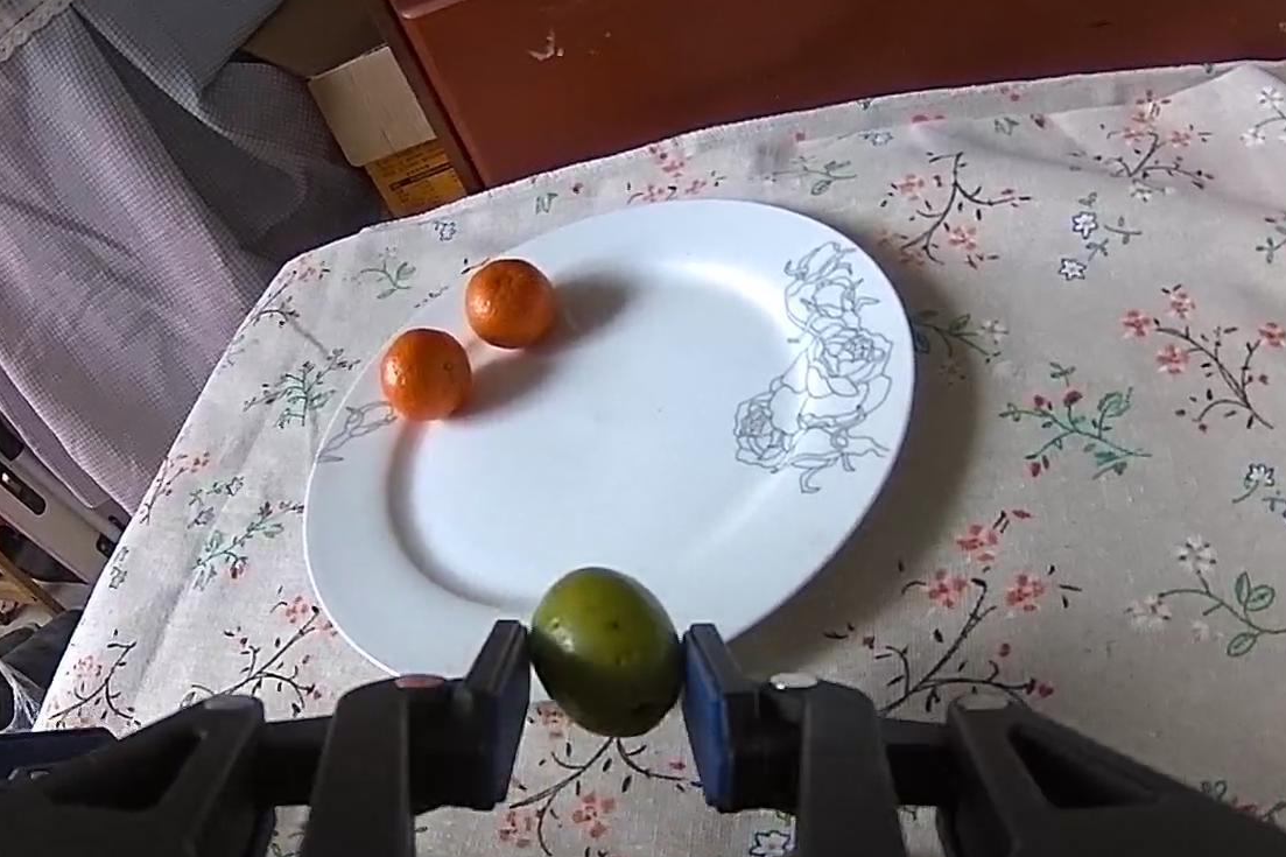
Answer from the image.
Of the two, the green oval fruit at <602, 641> and the white plate at <705, 420>, the farther is the white plate.
The green oval fruit at <602, 641> measures 2.8 cm across.
